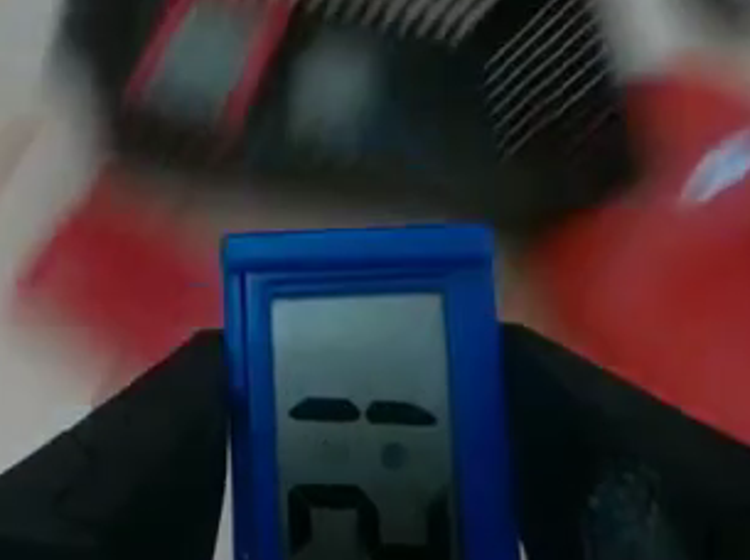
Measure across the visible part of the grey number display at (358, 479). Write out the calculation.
True size: about 1.9 cm
Edges: (278, 483), (453, 475)
Apparent size = sqrt((453 - 278)^2 + (483 - 475)^2) = 175 px
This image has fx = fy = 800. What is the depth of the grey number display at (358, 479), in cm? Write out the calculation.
Distance = focal length * true size / apparent size = 800 * 1.9 / 175 = 8.7 cm
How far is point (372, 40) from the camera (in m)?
0.257
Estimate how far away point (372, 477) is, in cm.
8.8
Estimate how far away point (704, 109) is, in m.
0.253
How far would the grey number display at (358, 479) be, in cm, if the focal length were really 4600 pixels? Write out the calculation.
Distance = focal length * true size / apparent size = 4600 * 1.9 / 175 = 49.9 cm
